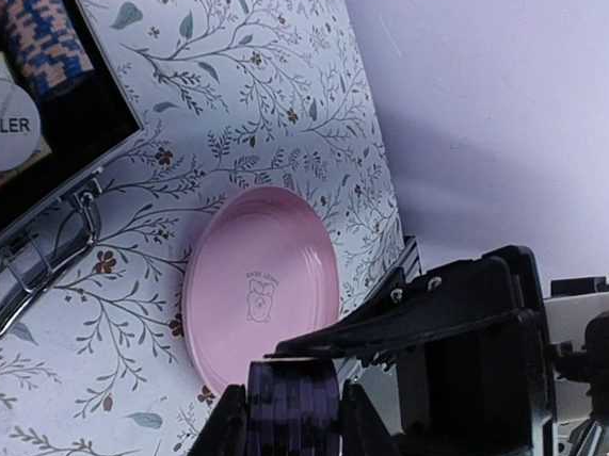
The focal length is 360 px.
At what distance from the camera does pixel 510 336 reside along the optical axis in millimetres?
110

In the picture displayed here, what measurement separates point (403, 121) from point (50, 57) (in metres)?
0.605

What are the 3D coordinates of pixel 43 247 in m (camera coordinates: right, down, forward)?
(-0.147, 0.012, 0.169)

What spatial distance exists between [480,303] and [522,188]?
0.588 m

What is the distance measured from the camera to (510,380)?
0.106 m

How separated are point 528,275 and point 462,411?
6.0 cm

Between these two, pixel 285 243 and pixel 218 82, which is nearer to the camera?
pixel 218 82

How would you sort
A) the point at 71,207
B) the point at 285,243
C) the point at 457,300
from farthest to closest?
the point at 285,243, the point at 71,207, the point at 457,300

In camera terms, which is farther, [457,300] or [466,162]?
[466,162]

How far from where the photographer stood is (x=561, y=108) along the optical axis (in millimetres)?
489

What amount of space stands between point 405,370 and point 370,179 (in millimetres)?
421

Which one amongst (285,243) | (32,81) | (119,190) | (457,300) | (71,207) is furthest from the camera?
(285,243)

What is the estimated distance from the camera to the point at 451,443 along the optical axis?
0.118 m

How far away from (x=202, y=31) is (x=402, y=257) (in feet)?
1.631

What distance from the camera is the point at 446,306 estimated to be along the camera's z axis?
0.345 feet

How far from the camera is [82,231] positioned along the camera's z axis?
0.190 meters

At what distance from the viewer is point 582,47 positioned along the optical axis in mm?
429

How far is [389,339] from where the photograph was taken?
0.100m

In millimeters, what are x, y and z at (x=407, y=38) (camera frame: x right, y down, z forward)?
(191, -342, 582)

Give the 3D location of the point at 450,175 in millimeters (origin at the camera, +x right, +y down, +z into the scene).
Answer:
(272, -97, 635)

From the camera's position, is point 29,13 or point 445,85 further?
point 445,85

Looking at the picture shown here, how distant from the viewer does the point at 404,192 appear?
692mm

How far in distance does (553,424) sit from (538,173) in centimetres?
57.9
